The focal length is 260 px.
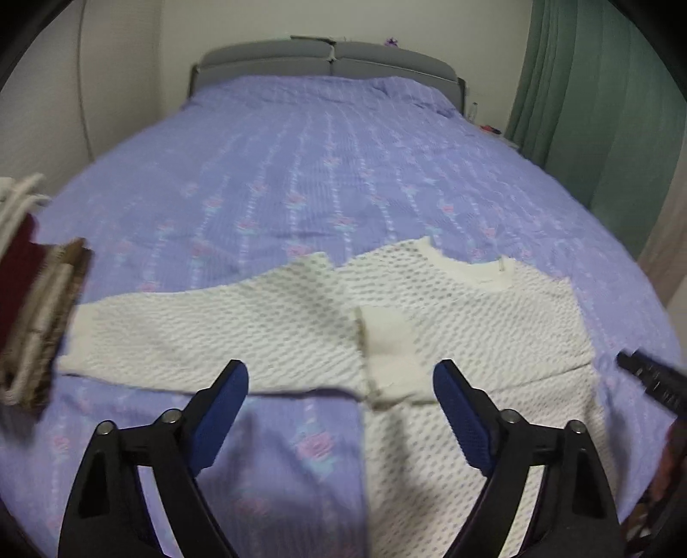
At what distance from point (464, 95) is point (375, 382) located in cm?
208.8

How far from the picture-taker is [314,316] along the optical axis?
0.642ft

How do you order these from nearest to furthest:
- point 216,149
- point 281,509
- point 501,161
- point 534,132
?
point 281,509 < point 216,149 < point 501,161 < point 534,132

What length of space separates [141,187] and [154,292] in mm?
266

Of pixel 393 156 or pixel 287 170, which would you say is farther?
pixel 393 156

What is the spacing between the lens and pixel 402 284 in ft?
0.747

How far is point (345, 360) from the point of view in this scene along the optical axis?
0.179 m

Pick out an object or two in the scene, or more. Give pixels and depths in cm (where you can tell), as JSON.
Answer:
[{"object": "lavender floral bedspread", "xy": [299, 172], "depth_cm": 35.3}, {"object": "green curtain", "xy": [600, 107]}, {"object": "white knit sweater", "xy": [450, 325], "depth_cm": 20.5}, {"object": "grey padded headboard", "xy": [327, 63]}]

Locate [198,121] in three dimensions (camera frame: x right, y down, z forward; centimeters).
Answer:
(-46.0, -55.8, 63.6)

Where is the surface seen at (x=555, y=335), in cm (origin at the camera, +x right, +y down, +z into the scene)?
(22.9, 4.5, 20.8)

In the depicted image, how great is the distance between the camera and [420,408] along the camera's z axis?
0.160m

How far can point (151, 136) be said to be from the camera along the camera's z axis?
1.852 ft

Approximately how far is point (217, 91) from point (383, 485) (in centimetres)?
164.0

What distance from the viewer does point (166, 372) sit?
162 millimetres

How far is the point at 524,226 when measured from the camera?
0.343 meters

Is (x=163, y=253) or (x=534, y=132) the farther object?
(x=534, y=132)

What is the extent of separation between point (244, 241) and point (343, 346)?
0.146 meters

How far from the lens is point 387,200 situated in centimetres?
31.8
